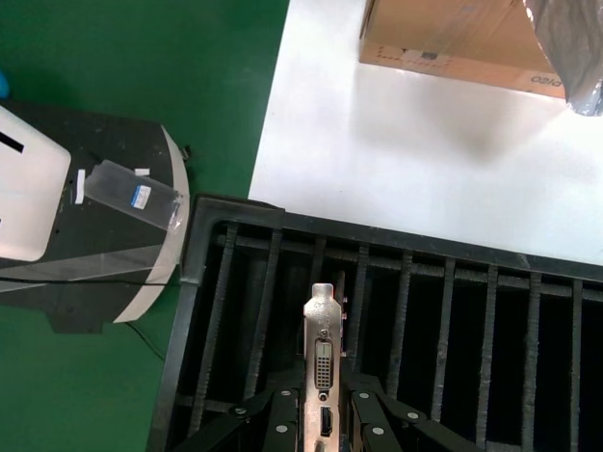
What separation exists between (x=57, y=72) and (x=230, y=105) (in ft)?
1.900

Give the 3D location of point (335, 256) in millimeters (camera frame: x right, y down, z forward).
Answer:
(32, 29, 350)

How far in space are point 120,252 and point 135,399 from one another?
0.461 metres

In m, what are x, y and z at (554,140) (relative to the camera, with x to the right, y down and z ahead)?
(0.338, -0.115, 0.501)

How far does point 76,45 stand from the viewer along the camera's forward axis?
1241 millimetres

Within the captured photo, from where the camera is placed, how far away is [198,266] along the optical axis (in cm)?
34.2

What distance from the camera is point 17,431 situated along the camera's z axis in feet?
3.410

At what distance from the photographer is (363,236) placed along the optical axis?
1.117 ft

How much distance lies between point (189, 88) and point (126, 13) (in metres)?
0.355

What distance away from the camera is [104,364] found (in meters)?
1.066

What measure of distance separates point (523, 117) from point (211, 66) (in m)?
1.027

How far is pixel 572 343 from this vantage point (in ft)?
1.085

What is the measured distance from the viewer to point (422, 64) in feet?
1.598

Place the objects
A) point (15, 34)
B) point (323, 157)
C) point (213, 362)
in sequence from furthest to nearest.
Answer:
point (15, 34)
point (323, 157)
point (213, 362)

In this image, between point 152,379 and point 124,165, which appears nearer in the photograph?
point 124,165

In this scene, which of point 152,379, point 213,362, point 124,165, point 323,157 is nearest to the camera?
point 213,362

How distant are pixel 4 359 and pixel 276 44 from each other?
1.273 metres

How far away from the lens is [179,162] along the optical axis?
3.281ft

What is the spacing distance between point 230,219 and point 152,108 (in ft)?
3.359

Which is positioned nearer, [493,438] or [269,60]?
[493,438]

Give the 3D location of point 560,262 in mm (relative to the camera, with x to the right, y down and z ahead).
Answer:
(221, 31, 319)

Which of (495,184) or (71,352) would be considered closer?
(495,184)

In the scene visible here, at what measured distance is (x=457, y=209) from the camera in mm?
479
